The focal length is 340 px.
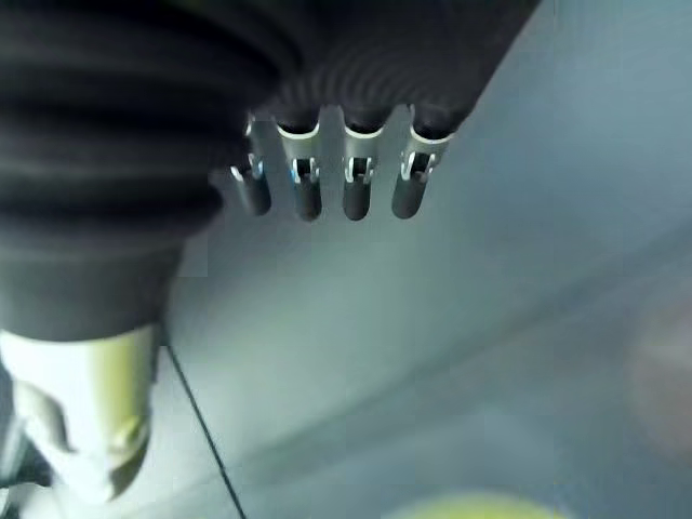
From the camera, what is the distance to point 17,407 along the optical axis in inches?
5.28

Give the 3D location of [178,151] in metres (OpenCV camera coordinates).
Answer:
(-0.027, -0.022, 0.061)

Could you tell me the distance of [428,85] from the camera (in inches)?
2.60

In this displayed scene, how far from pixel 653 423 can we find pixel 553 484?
72mm

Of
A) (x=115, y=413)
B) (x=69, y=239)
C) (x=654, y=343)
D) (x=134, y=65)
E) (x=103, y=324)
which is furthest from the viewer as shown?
(x=654, y=343)

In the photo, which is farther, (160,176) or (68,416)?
(68,416)

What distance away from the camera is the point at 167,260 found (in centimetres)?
8.9

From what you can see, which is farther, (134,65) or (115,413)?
(115,413)

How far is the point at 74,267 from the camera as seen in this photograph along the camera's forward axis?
0.256 feet

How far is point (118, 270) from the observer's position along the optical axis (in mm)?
83

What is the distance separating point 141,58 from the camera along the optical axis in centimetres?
4.4

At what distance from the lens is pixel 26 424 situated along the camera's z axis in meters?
0.14

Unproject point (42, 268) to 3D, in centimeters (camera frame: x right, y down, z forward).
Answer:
(-6.4, -0.2, 7.6)

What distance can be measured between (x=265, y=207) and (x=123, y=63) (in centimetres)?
11.0

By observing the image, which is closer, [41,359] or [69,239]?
[69,239]

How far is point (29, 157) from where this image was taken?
0.05 m

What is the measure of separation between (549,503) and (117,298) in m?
0.28

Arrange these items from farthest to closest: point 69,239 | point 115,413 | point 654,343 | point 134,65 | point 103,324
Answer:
1. point 654,343
2. point 115,413
3. point 103,324
4. point 69,239
5. point 134,65

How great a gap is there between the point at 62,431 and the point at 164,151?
0.14m

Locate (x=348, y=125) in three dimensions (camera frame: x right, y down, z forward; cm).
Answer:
(0.7, -5.4, 12.2)

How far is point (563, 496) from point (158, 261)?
27.9 cm

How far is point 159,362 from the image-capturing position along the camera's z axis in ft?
1.15
